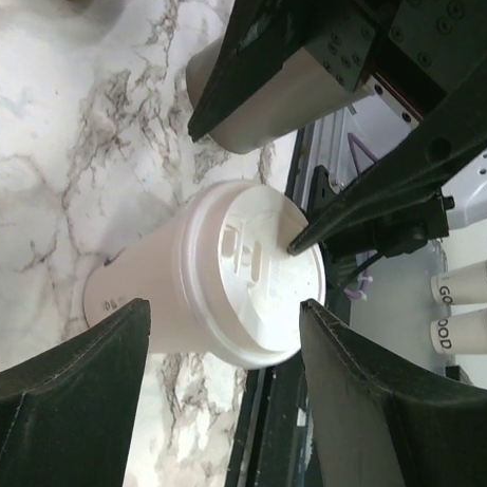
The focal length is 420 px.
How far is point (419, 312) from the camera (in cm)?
74.7
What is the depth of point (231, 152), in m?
0.405
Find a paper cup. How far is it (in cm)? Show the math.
Position in the image: (475, 333)
Edge pixels: (465, 312), (476, 354)
Apparent span = sqrt((476 - 465)^2 + (354 - 312)^2) = 43 px
Physical span ≈ 7.4 cm
Depth = focal length * physical span / apparent span = 420 * 7.4 / 43 = 72.3 cm
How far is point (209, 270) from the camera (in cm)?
16.7
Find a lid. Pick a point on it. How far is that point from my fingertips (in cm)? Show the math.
Where the fingertips would meet: at (222, 308), depth ≈ 14.9 cm
Lid: at (266, 282), depth ≈ 18.7 cm
Ahead = object depth - fingertip depth = 18.7 - 14.9 = 3.8 cm
Right of the fingertips ≈ 1.8 cm
Down from the fingertips ≈ -0.7 cm
Distance = sqrt(ahead^2 + right^2 + down^2) = sqrt(3.8^2 + 1.8^2 + (-0.7)^2) = 4.3 cm
